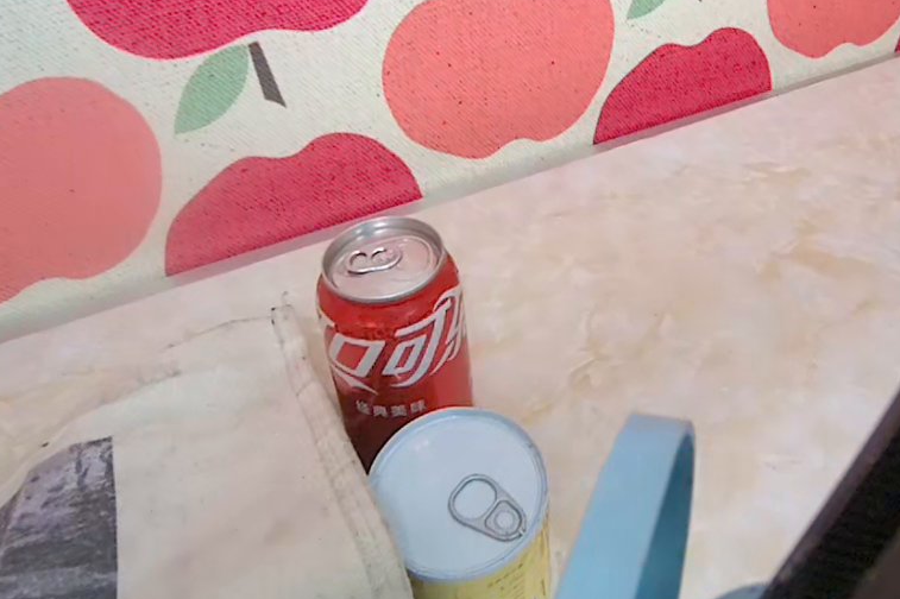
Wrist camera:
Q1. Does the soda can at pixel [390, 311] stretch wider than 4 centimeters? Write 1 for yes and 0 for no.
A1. 1

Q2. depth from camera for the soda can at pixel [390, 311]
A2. Approximately 335 millimeters.

